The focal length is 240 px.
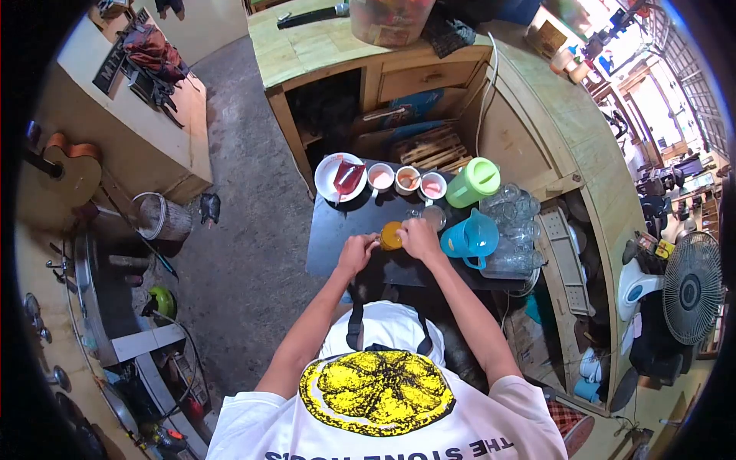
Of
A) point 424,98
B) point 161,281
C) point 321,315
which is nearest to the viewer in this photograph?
point 321,315

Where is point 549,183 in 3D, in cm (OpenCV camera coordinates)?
(62.2, -17.5, 67.9)

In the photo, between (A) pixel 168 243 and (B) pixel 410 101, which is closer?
(B) pixel 410 101

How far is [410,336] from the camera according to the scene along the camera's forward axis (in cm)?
44.0

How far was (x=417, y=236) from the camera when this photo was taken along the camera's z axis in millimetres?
516

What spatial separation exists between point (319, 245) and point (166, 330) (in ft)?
4.712

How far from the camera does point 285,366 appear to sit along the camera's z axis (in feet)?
1.032

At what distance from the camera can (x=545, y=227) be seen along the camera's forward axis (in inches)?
32.83

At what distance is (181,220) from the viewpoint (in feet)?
3.897

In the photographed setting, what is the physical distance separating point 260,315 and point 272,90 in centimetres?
128.7

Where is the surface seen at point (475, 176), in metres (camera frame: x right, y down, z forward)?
(0.264, -0.149, 0.586)

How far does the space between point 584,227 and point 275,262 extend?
1680 mm

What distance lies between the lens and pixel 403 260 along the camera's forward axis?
0.747 metres

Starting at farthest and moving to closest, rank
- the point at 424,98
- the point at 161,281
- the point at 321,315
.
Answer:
the point at 161,281 > the point at 424,98 > the point at 321,315

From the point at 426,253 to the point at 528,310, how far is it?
128.7cm

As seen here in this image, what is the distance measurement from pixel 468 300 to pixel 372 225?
40.5 centimetres

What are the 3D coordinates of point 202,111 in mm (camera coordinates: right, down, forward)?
(-1482, -1012, 1387)

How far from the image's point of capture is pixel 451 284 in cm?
44.9

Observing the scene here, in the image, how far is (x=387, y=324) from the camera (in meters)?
0.445

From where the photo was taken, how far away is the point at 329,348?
15.96 inches

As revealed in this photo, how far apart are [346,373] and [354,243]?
0.331 metres

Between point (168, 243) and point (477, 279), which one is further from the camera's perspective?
point (168, 243)

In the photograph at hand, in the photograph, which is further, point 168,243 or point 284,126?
point 168,243
